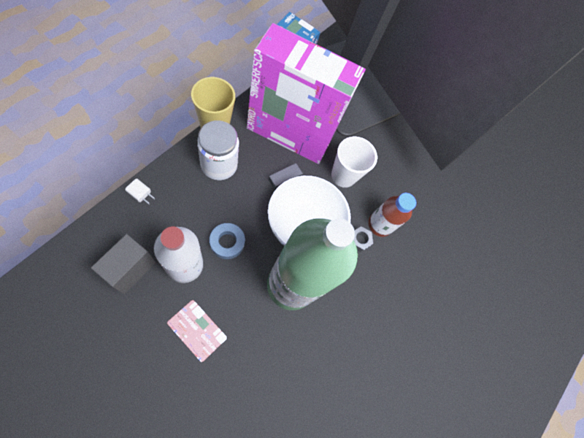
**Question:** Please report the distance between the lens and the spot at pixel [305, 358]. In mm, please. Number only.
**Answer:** 645

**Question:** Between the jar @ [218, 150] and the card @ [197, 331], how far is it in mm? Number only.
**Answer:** 300

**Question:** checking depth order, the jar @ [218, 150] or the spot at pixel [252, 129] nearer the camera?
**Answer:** jar @ [218, 150]

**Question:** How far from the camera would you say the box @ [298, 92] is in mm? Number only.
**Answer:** 614

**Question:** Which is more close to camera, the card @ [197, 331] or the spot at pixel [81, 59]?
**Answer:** card @ [197, 331]

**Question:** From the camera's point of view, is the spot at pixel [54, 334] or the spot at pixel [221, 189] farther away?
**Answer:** spot at pixel [221, 189]

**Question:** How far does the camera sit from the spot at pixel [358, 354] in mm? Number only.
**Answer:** 661

